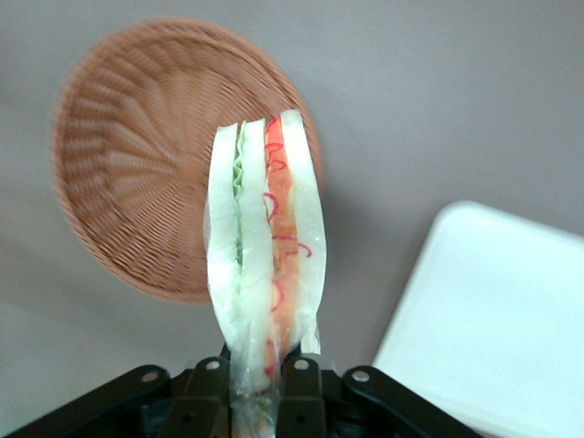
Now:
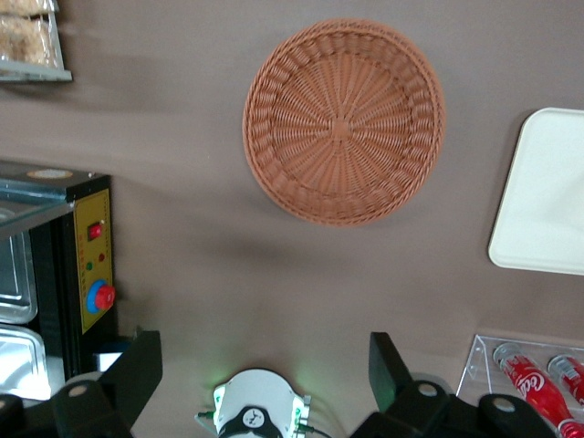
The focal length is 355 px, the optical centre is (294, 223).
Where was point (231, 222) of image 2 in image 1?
[49, 257]
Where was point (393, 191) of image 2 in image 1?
hidden
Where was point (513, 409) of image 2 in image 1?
on the gripper
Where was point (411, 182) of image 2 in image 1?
hidden
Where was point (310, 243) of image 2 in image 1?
[146, 307]
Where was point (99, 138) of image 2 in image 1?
out of view
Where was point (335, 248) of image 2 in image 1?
[176, 321]
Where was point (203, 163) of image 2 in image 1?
[21, 175]
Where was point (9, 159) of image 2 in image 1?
out of view
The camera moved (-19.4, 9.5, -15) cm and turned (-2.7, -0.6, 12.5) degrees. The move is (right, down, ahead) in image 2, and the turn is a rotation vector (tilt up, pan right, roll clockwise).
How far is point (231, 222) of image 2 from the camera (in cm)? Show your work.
In image 1: (49, 257)
Lens distortion: small
Without the rotation = (49, 257) rotated by (2.7, 0.6, -12.5) degrees = (67, 291)
Parallax in x = 67 - 231 = -164 px
Pixels from centre = 67 - 294 = -227 px
Depth = (focal length * move right - pixels from centre * move ahead) / parallax = (355 * (-19.4) - (-227) * (-15)) / (-164) = (-6887 - 3405) / (-164) = -10292 / (-164) = 62.8 cm
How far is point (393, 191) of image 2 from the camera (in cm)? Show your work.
In image 1: hidden, so can't triangulate
Depth by eye ~ 55.3 cm
